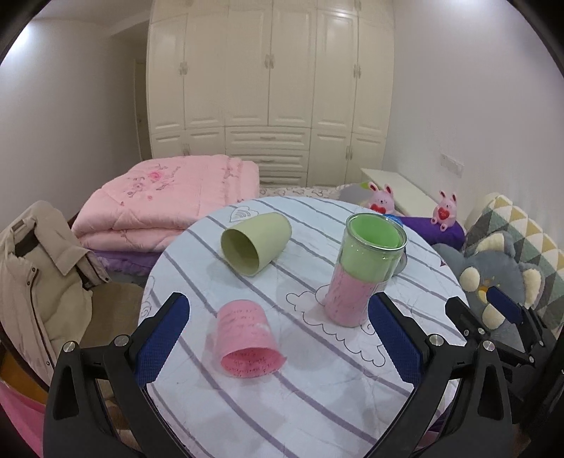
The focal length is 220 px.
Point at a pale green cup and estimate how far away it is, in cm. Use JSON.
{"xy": [253, 242], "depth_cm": 28.9}
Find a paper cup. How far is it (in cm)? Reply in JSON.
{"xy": [255, 355], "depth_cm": 21.2}
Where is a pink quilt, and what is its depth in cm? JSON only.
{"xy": [138, 212], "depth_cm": 77.3}
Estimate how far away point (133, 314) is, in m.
0.524
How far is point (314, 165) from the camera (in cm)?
201.9
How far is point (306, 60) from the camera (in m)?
1.463
